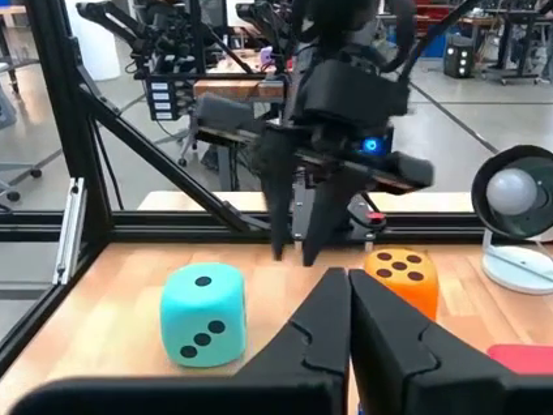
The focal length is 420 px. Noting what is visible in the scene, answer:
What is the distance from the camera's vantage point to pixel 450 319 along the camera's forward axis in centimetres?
49.1

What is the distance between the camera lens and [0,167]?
3093mm

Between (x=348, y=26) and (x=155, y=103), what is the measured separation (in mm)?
1825

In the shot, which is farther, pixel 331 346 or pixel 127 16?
pixel 127 16

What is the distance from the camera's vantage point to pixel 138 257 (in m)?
0.64

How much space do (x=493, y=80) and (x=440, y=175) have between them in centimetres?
352.5

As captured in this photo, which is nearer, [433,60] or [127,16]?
[127,16]

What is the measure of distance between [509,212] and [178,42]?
71.38 inches

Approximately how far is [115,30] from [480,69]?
5328mm

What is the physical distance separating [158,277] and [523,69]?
616.7 cm

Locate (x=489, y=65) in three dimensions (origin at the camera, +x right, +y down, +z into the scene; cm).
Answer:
(294.5, -195.4, 562.0)

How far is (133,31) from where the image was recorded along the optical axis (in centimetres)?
190.2

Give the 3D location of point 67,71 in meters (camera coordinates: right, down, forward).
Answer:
(-0.267, -0.175, 0.567)

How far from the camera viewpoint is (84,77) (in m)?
0.58

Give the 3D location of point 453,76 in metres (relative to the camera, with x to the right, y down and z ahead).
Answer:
(2.523, -1.870, 5.856)

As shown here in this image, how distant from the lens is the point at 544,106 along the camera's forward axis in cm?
464.6

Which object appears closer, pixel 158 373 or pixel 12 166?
pixel 158 373

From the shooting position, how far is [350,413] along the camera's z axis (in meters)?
0.39

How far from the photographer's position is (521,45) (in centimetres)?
540.6

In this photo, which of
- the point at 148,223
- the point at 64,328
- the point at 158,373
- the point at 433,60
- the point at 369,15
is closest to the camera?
the point at 369,15

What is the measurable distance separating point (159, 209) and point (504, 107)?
4.93 m

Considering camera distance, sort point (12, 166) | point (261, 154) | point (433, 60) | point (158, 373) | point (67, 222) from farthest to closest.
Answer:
point (433, 60), point (12, 166), point (67, 222), point (158, 373), point (261, 154)

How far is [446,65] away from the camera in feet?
19.11
